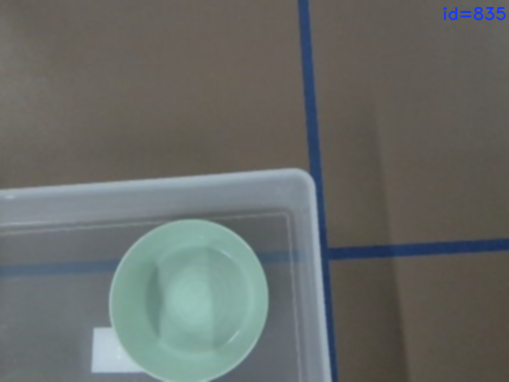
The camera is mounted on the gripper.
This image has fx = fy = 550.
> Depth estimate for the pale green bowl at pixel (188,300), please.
~46.1 centimetres
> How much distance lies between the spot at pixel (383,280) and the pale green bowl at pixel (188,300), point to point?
~16.1 centimetres
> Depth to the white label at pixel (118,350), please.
~45.7 centimetres
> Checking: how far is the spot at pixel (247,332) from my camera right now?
~44.6 centimetres
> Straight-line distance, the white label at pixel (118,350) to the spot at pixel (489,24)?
~43.2 centimetres
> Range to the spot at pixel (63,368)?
~45.6 centimetres
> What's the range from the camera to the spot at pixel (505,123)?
~47.8 centimetres
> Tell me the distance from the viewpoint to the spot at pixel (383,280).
~45.9 centimetres
